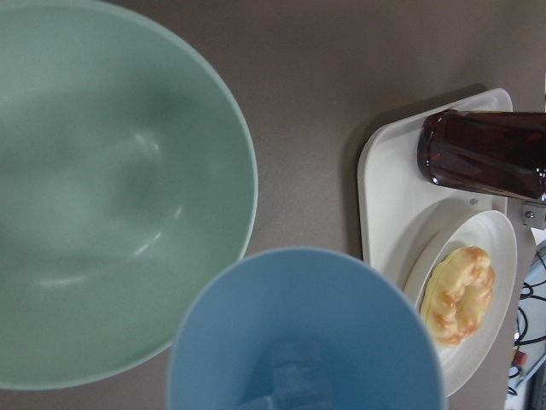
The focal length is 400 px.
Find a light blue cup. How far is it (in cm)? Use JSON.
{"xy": [321, 295], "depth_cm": 15.3}
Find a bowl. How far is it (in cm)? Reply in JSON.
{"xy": [130, 178], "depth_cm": 19.3}
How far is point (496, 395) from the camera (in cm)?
58.2
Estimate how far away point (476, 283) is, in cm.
39.0
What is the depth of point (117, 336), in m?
0.167
